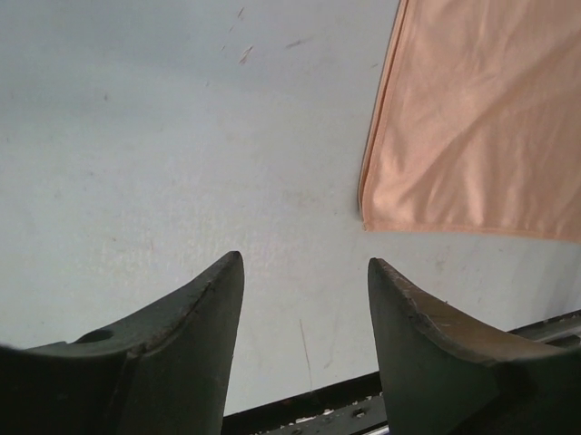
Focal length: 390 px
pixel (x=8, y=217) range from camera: 0.18 m.
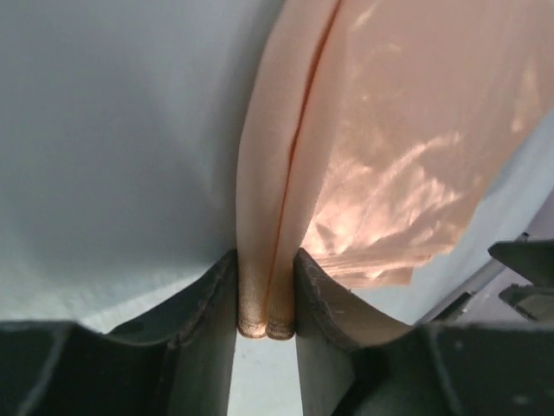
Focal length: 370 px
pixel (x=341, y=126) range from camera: 0.15 m.
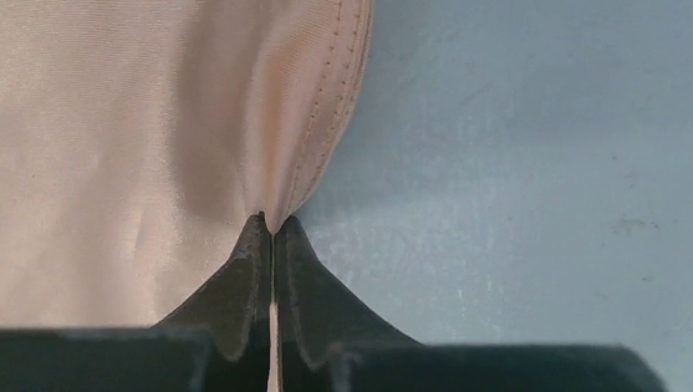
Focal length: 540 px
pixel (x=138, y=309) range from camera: 0.17 m.
